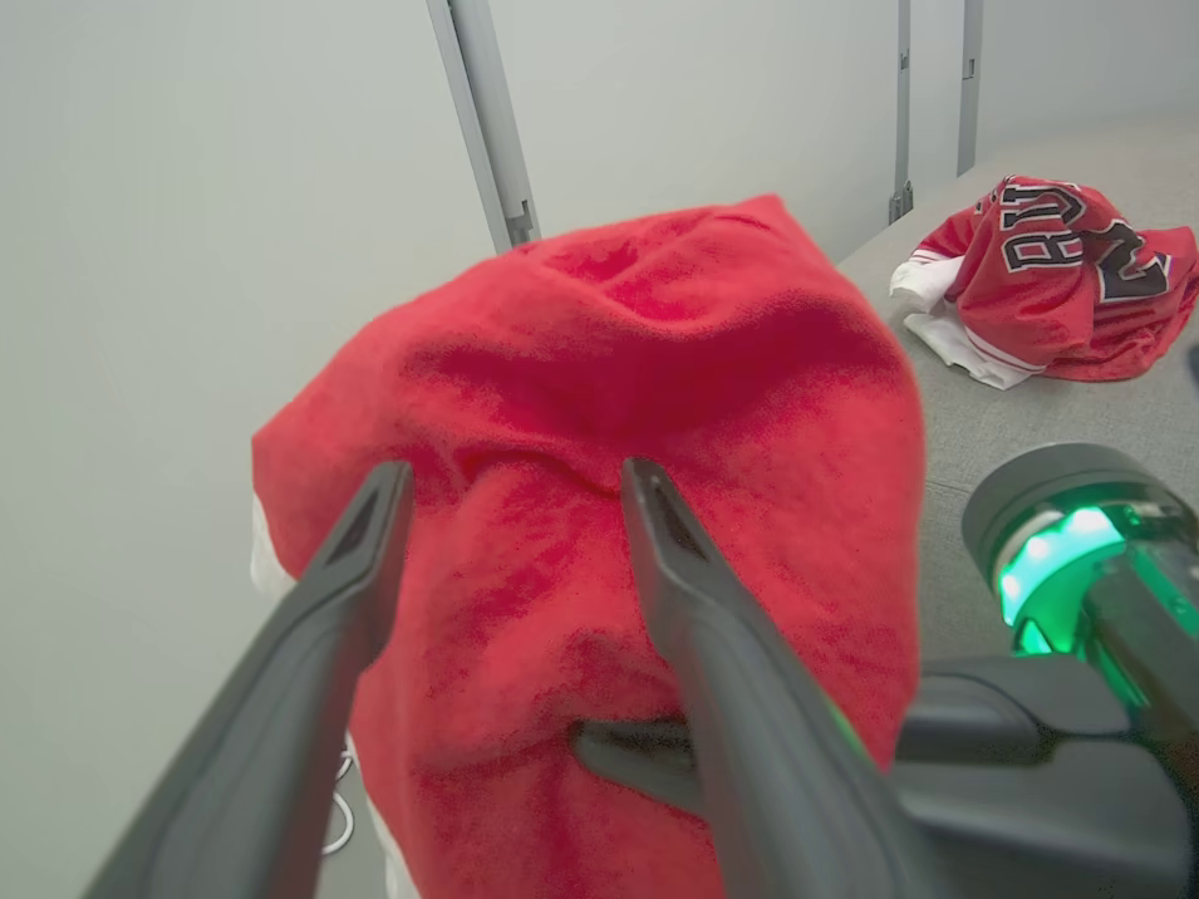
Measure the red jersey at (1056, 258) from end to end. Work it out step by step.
Actual size ≈ 13.2 cm
Opposite edges: (1003, 390), (1086, 187)
Size in pixels = √((1086 − 1003)² + (390 − 187)²) = 219 px
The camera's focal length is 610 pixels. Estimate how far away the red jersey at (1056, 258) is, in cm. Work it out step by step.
Depth = focal length × actual size ÷ size in pixels = 610 × 13.2 ÷ 219 = 36.8 cm
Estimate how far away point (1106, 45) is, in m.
1.05
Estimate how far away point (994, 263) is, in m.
0.39
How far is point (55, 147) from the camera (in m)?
0.43
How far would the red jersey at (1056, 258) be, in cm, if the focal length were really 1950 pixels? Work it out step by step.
Depth = focal length × actual size ÷ size in pixels = 1950 × 13.2 ÷ 219 = 117.5 cm
